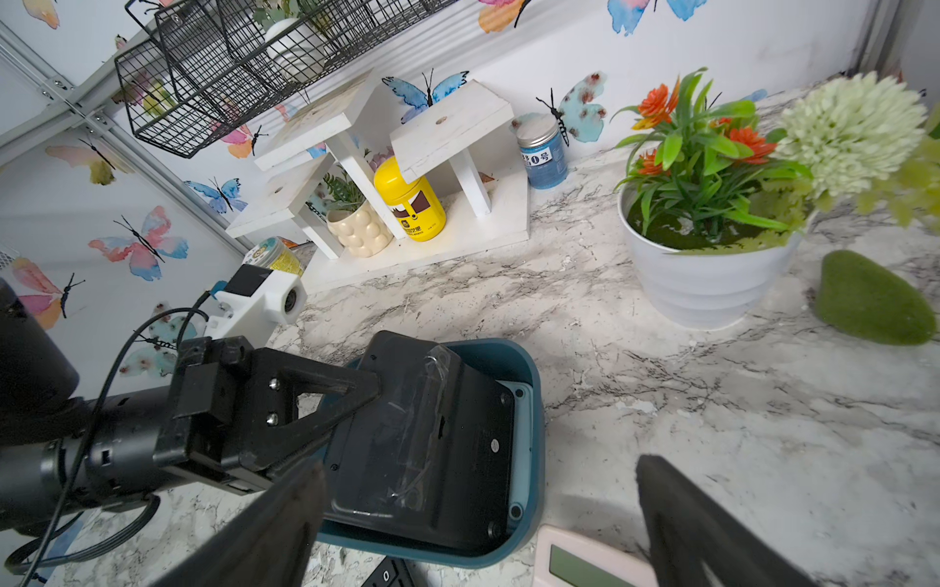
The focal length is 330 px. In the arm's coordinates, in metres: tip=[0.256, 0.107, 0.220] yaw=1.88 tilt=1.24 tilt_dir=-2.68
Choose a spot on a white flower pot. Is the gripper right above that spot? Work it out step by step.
White flower pot: at (703, 290)
Going straight down, the gripper lands at: (581, 556)
Offset right in the image: about 0.129 m
Offset up in the image: about 0.148 m
Image right, in the arm's axes = (cos(yaw), sin(yaw)) = (cos(1.88), sin(1.88)) = (-0.304, 0.953)
Image up, in the arm's axes = (-sin(yaw), cos(yaw)) = (-0.953, -0.304)
Move = offset right * image right + offset up * image up = 0.129 * (-0.304, 0.953) + 0.148 * (-0.953, -0.304) = (-0.180, 0.078) m
New position = tip + move = (0.256, 0.107) + (-0.180, 0.078) = (0.076, 0.185) m
Length of the move = sqrt((-0.180)^2 + 0.078^2) = 0.196 m
Lined up (within 0.02 m)? 0.196 >= 0.02, so no
